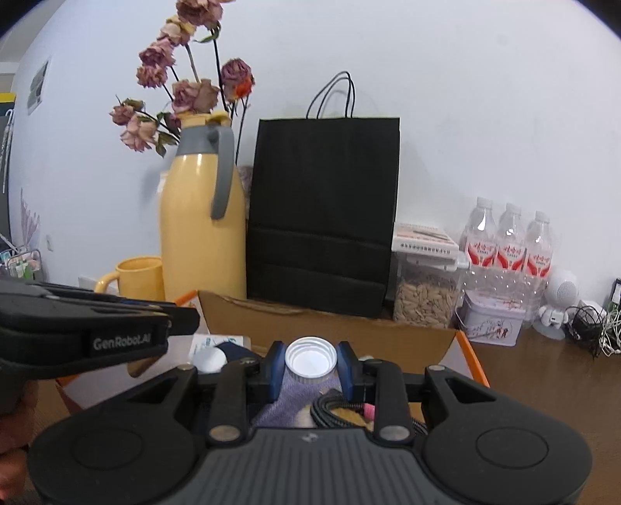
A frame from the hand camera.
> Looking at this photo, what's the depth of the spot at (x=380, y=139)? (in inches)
about 15.3 inches
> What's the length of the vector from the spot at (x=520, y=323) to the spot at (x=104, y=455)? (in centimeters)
about 50.9 centimeters
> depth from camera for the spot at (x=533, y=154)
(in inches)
about 15.5 inches
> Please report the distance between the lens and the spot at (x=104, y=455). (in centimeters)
about 3.9 centimeters
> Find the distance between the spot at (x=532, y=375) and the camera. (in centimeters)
about 30.7 centimeters
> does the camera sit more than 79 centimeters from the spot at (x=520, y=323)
no
